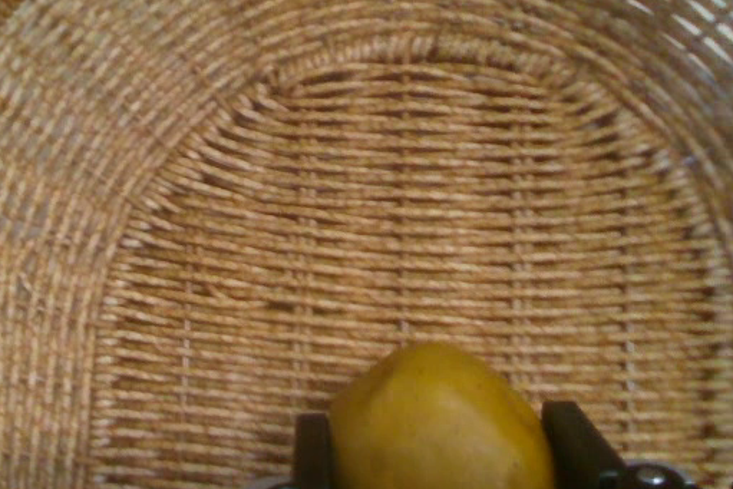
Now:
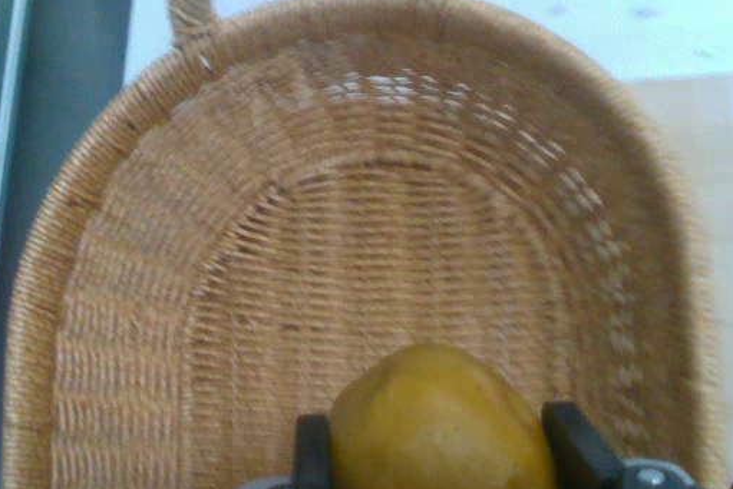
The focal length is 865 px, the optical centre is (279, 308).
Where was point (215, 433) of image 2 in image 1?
[148, 468]
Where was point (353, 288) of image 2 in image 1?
[386, 251]
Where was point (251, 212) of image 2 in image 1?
[226, 123]
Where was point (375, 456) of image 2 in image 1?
moved
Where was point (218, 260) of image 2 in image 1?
[168, 194]
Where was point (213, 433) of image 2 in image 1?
[143, 467]
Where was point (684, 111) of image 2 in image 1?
out of view
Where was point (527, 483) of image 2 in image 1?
moved
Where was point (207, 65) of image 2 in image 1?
out of view
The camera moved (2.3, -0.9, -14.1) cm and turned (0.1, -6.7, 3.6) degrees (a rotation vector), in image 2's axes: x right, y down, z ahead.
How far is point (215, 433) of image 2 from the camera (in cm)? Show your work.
Same point in image 1: (148, 468)
Lens distortion: small
With the camera's turn undone = (148, 468) rotated by (-0.1, 6.7, -3.6) degrees = (260, 473)
Parallax in x = 260 - 215 = 45 px
Pixels from centre = 260 - 279 = -19 px
Depth = (focal length * move right - pixels from centre * move ahead) / parallax = (865 * 2.3 - (-19) * (-14.1)) / 45 = (1989.5 - 267.9) / 45 = 1721.6 / 45 = 38.3 cm
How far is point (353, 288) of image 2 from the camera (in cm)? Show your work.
Same point in image 1: (386, 251)
Lens distortion: small
With the camera's turn undone = (386, 251) rotated by (-0.1, 6.7, -3.6) degrees = (487, 241)
Parallax in x = 487 - 353 = 134 px
Pixels from centre = 487 - 279 = 208 px
Depth = (focal length * move right - pixels from centre * move ahead) / parallax = (865 * 2.3 - 208 * (-14.1)) / 134 = (1989.5 - (-2932.8)) / 134 = 4922.3 / 134 = 36.7 cm
